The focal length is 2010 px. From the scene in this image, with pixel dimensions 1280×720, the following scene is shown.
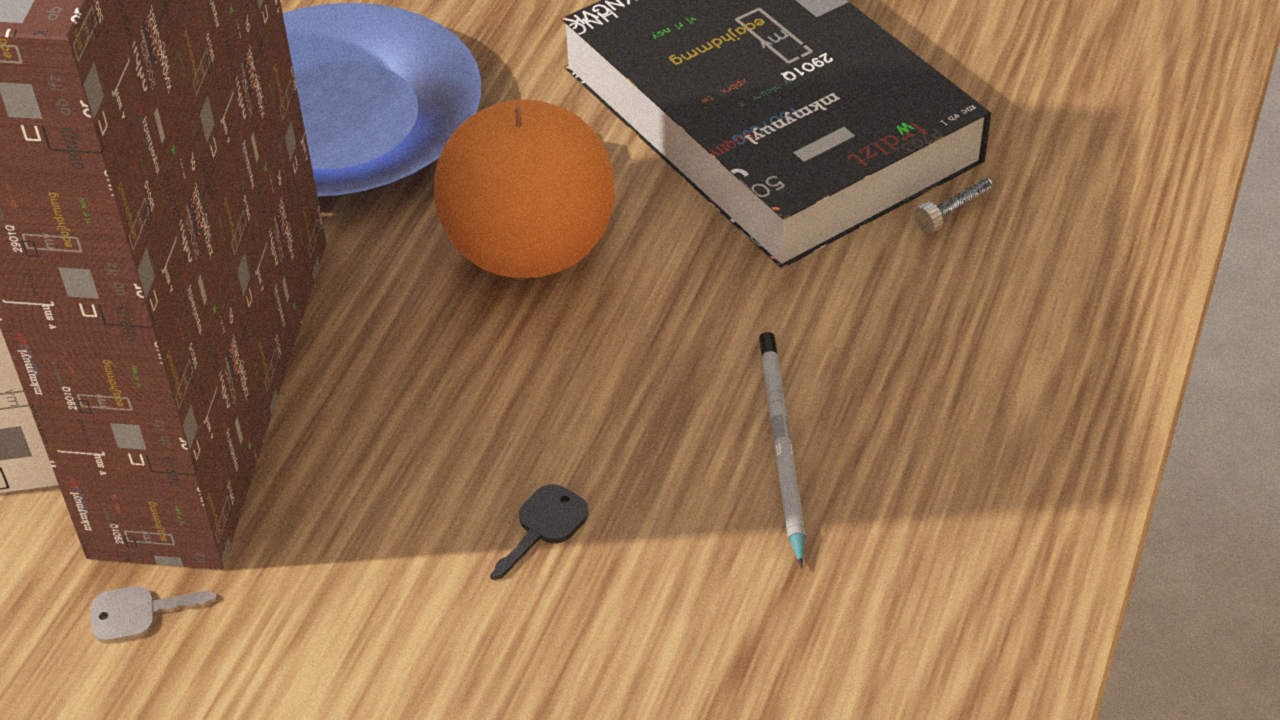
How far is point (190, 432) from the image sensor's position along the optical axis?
770 mm

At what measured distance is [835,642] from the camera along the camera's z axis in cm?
79.4

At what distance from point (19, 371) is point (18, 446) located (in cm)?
10.0

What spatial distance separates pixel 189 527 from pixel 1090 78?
510mm

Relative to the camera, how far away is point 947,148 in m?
0.961

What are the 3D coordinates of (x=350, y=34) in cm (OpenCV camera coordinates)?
(-15.0, -16.9, 104.6)

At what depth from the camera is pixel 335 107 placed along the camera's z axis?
3.335 ft

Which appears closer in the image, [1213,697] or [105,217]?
[105,217]

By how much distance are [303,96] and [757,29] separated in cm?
23.3

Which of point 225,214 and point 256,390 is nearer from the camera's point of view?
point 225,214

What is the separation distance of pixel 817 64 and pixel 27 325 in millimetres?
425

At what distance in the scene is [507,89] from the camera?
102.9cm

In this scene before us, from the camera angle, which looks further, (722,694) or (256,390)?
(256,390)

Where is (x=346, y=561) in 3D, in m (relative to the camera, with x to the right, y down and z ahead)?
(-0.121, 0.083, 0.827)

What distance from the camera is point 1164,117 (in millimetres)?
1003

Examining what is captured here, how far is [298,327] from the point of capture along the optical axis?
0.914m

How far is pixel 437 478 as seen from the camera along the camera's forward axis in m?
0.856
